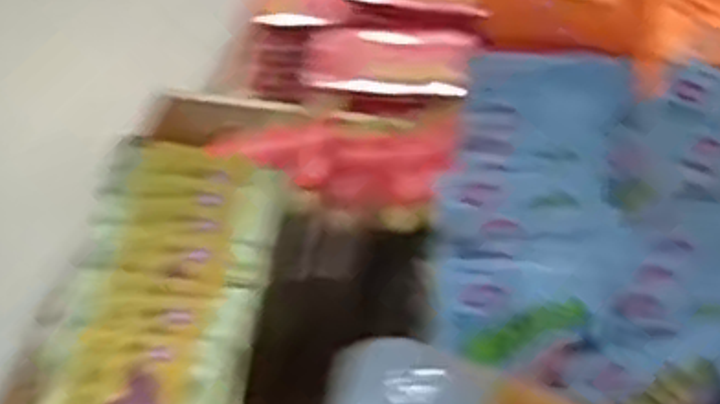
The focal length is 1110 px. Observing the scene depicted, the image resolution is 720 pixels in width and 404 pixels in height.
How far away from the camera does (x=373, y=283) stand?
1041 millimetres

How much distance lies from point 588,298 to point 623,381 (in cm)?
8.3

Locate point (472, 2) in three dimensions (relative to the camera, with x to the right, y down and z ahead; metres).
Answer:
(0.148, -0.261, 1.430)

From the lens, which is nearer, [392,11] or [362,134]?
[362,134]

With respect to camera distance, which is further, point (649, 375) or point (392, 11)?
point (392, 11)

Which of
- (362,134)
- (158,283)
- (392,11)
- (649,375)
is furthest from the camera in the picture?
(392,11)

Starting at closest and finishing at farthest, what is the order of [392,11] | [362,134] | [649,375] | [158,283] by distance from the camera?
[649,375] < [158,283] < [362,134] < [392,11]

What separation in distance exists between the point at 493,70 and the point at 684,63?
21.5cm

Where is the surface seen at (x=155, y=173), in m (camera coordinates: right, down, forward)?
(-0.220, -0.032, 1.216)

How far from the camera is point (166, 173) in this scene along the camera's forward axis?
1.213 m

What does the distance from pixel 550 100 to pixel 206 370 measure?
1.506 ft

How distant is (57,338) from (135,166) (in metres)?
0.205

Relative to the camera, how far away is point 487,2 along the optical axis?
1404 mm

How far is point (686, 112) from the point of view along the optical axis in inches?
44.87

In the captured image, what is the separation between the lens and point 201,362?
1.081 meters

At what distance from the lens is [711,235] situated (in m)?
1.056

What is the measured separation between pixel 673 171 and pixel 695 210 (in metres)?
0.045

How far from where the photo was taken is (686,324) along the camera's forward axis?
1.032 meters

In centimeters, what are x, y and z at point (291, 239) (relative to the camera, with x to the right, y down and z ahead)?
(-7.0, 3.8, 116.3)

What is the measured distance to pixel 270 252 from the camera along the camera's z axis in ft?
3.758

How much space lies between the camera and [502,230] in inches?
43.03

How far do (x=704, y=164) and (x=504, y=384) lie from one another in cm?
67.6

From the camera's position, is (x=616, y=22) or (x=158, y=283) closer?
(x=158, y=283)
